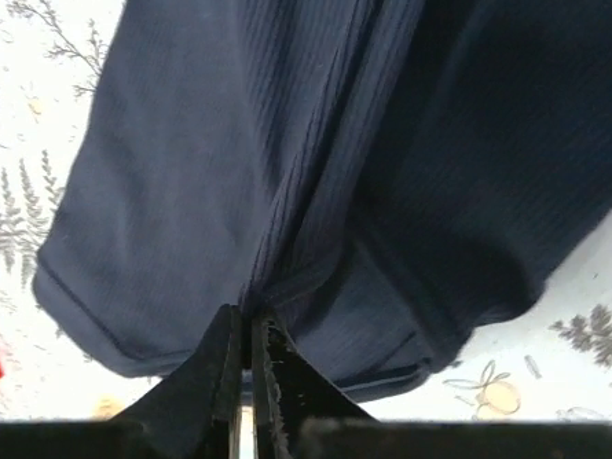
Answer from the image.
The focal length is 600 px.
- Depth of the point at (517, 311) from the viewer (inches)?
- 6.2 inches or so.
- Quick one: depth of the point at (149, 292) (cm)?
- That's 22.6 centimetres.
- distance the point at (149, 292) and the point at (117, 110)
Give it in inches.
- Best guess: 2.7 inches.
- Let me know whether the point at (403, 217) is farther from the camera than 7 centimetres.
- Yep
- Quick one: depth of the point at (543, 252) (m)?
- That's 0.149 metres.
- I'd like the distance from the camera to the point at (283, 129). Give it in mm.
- 158 millimetres or so.
